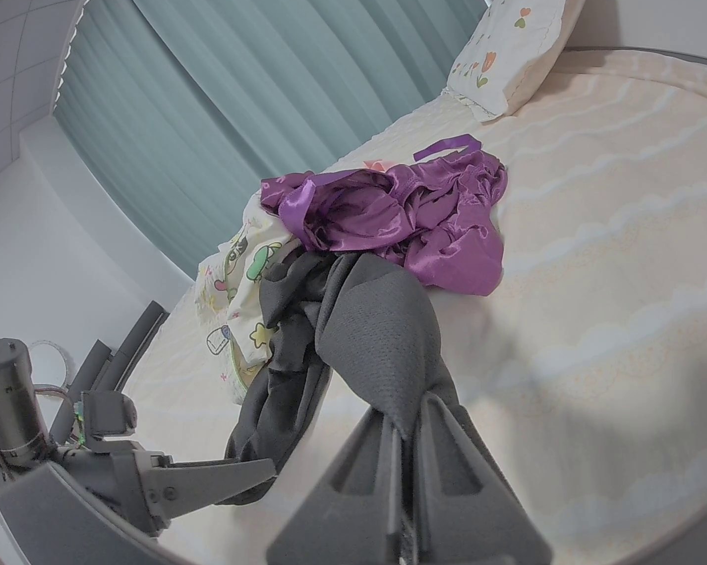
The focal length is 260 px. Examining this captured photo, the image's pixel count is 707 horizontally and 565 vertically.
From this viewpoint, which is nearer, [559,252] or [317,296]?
[559,252]

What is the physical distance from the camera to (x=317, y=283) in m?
0.23

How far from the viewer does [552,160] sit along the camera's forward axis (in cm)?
19.4

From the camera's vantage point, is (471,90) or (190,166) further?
(190,166)

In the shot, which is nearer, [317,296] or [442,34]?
[317,296]

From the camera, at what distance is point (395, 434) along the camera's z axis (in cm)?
7.1

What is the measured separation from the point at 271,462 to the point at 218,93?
185.7 cm

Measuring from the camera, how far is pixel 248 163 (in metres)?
1.59

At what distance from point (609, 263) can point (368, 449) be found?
0.17 metres

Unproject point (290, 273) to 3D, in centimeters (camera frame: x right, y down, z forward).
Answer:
(-5.6, -0.8, 22.8)

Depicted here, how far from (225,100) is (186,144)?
49.9 cm

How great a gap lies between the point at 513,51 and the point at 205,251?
267.2cm

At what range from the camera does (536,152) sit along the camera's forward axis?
218 mm

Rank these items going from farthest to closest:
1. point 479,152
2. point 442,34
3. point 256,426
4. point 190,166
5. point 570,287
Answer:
point 190,166 → point 442,34 → point 479,152 → point 256,426 → point 570,287

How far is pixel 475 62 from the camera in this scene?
0.44 m

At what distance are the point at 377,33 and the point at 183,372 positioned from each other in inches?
60.32

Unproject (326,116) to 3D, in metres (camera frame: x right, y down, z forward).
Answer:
(-0.181, -0.925, 1.288)

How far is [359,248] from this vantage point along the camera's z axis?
21.3 cm

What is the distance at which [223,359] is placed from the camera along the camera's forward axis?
0.24 metres

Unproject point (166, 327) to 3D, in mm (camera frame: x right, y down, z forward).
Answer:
(-919, 227, 1140)

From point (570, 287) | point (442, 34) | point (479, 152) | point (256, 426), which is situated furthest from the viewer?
point (442, 34)

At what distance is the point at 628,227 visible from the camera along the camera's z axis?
106 millimetres

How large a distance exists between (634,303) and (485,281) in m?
0.10
